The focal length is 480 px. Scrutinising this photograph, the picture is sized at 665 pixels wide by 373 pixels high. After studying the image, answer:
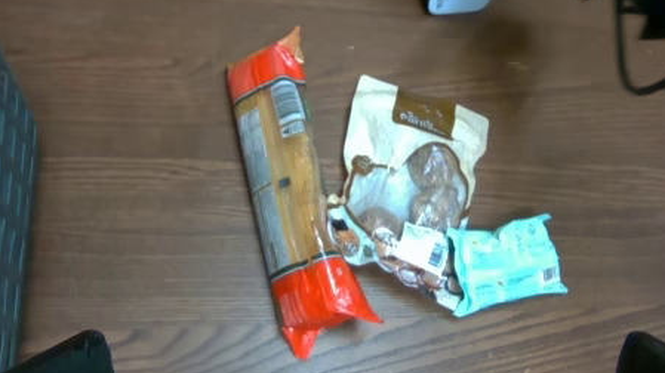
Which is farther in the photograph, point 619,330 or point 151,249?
point 619,330

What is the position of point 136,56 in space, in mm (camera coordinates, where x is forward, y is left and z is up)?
(512, 204, 136)

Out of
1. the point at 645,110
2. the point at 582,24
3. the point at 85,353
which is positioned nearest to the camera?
the point at 85,353

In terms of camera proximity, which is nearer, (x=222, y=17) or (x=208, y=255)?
(x=208, y=255)

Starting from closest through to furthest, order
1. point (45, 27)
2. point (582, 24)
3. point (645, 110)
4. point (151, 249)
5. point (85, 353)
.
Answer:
point (85, 353), point (151, 249), point (45, 27), point (645, 110), point (582, 24)

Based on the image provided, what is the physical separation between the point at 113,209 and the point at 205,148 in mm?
100

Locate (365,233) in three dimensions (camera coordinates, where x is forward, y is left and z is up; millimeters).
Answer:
(442, -30, -43)

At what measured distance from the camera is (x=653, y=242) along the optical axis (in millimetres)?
516

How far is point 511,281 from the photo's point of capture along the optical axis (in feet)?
1.460

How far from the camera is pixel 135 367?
39.5cm

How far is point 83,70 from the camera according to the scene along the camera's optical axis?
0.497 metres

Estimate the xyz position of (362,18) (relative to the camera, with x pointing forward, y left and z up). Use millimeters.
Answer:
(582, -36, 204)

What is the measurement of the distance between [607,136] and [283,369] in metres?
0.461

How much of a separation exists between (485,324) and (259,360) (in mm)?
211

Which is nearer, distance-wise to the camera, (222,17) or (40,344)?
(40,344)

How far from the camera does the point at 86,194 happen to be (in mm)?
446

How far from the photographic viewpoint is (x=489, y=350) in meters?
0.441

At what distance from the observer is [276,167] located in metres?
0.436

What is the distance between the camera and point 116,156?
18.30 inches

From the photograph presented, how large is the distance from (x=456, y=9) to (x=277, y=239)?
15.09 inches

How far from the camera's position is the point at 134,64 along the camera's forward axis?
50.9cm

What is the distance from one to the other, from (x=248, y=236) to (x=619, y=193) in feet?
1.374

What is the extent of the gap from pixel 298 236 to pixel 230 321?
0.316 ft
